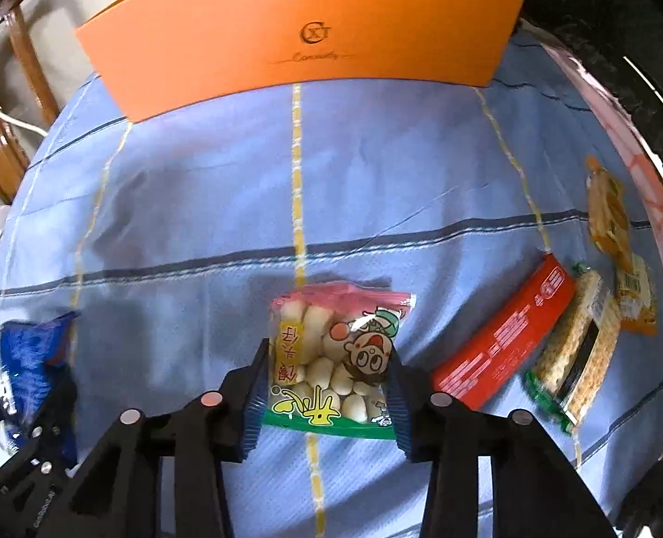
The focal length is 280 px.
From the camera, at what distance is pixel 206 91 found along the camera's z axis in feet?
0.59

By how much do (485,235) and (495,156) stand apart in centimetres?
7.0

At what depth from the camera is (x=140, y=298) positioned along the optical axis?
133 millimetres

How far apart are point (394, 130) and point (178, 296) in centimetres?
16.6

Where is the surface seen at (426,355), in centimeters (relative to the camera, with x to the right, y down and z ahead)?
(4.6, 4.2, 12.7)

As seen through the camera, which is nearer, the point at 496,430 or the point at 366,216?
the point at 496,430

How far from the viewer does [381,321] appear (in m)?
0.11

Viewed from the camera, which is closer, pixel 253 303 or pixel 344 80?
pixel 253 303

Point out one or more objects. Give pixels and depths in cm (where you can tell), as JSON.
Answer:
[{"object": "red box", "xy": [505, 333], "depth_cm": 12.1}, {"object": "green-edged rice-cracker pack", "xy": [575, 355]}, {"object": "orange-yellow packet", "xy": [611, 227]}]

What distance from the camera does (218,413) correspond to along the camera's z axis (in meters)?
0.07

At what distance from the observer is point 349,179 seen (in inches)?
6.13

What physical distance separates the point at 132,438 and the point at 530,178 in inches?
10.04

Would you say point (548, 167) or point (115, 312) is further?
point (548, 167)

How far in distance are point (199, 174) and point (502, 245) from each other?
18.7 cm

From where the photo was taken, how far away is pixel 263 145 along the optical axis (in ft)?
0.53

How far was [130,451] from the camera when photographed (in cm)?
4.8

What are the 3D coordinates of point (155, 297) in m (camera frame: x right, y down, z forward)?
(-0.097, 0.015, 0.134)

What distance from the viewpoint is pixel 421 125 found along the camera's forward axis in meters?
0.17
